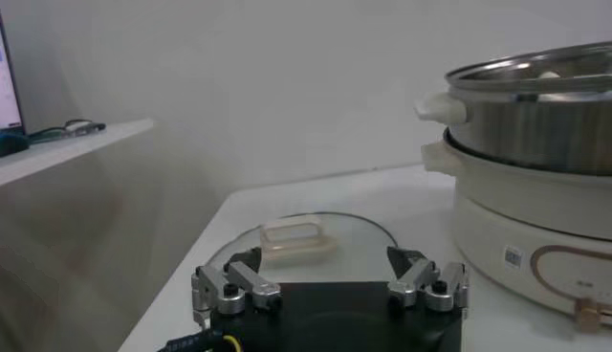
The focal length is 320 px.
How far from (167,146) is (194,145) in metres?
0.066

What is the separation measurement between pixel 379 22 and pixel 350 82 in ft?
0.418

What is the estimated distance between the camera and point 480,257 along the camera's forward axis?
0.348 metres

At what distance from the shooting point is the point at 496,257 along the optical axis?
1.059ft

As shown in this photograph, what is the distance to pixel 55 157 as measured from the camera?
0.399m

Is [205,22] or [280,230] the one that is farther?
[205,22]

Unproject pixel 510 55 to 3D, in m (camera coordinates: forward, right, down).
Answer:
(0.629, 0.407, -0.250)

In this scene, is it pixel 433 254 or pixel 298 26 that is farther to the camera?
pixel 298 26

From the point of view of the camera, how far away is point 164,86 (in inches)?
27.37

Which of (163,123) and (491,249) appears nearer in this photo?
(491,249)

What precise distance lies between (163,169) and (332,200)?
43.3 cm

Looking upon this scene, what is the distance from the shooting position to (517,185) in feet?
0.917

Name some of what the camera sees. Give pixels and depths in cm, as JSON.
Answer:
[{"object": "steamer", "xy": [535, 230], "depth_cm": 28.2}]

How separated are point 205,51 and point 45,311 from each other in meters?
0.940

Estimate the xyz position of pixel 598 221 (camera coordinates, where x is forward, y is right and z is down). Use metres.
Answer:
(0.246, 0.228, 0.033)

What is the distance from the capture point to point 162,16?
2.116 feet

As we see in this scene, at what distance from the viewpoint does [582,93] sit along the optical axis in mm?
219

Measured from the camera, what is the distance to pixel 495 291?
1.109ft
